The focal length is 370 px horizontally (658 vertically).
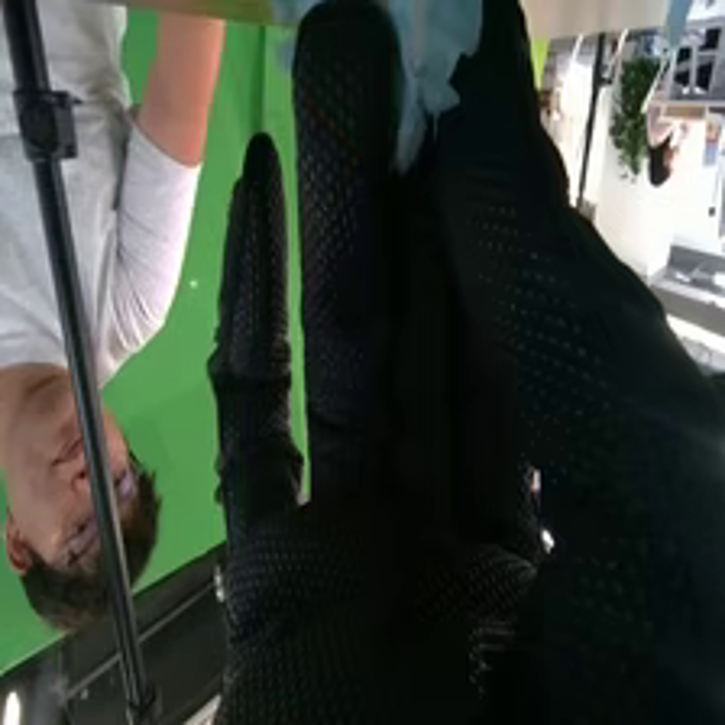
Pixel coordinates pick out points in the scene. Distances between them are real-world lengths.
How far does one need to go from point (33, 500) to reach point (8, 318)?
0.580ft

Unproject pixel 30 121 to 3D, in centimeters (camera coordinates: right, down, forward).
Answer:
(-27.9, -11.2, 30.2)

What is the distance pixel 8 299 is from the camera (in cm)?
57.9

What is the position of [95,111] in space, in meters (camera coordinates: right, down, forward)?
(-0.440, -0.227, 0.589)

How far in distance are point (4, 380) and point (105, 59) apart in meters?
0.35

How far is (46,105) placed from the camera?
308 millimetres

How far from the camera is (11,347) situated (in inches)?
23.55

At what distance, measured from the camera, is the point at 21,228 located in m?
0.56

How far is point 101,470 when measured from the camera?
0.39 metres

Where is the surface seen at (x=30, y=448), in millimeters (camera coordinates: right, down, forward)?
(-573, 85, 619)

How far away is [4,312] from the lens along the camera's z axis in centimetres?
58.3

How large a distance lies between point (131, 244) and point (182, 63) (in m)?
0.21

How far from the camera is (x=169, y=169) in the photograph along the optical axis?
0.63 metres

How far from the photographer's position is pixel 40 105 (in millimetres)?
305

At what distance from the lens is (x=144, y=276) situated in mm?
673
